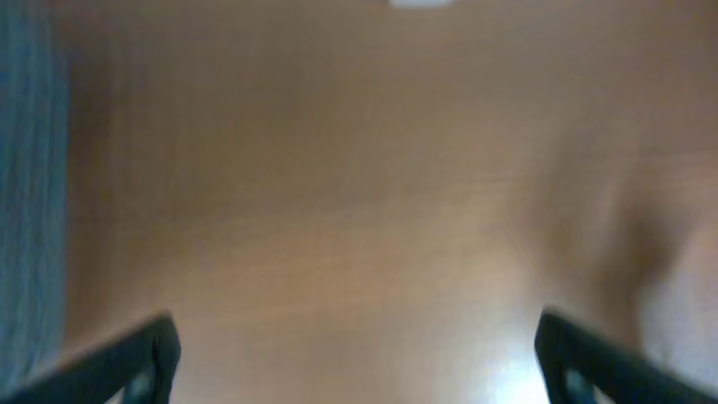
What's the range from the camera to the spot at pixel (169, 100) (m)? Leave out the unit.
0.376

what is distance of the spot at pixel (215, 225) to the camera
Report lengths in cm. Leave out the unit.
36.0

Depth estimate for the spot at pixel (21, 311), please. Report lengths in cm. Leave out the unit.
27.7

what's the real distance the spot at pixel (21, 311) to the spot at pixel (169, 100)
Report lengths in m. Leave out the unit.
0.223

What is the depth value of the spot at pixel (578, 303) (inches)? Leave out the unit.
15.2

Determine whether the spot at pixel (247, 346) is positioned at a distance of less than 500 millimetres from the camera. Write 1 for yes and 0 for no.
1

